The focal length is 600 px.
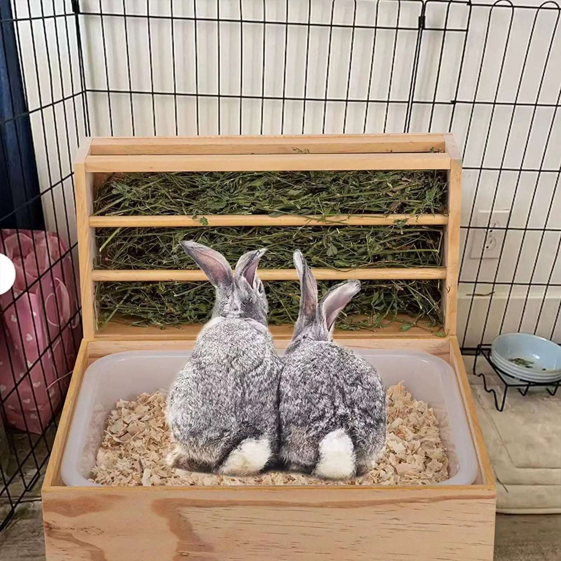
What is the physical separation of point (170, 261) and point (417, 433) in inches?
23.1

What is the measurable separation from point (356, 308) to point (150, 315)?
43 centimetres

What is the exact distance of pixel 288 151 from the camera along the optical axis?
1263 mm

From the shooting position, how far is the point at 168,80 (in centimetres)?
163

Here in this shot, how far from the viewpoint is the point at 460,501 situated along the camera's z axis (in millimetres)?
911

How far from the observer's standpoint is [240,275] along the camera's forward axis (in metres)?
1.10

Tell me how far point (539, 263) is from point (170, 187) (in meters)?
1.23

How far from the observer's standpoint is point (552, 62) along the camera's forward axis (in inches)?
64.0

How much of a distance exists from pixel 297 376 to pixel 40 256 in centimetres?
82

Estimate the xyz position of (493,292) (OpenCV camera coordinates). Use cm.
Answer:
(67, 4, 191)

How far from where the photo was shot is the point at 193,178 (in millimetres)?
1225

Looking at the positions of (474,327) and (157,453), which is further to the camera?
(474,327)

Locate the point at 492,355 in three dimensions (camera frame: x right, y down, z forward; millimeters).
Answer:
(624, 219, 1776)

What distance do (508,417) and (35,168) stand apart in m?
1.49

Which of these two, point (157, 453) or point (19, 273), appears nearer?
point (157, 453)

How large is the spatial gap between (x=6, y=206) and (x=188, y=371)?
0.79 meters

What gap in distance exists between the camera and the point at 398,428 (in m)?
1.12

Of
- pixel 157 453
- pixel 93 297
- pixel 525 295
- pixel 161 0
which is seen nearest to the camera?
pixel 157 453

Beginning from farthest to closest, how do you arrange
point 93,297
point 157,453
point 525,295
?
1. point 525,295
2. point 93,297
3. point 157,453

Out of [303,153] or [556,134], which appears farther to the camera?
[556,134]

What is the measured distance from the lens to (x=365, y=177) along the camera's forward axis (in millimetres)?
1238

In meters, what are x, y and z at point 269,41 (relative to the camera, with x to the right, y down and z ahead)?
(-0.03, -0.63, 1.59)

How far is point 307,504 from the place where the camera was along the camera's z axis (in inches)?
36.1
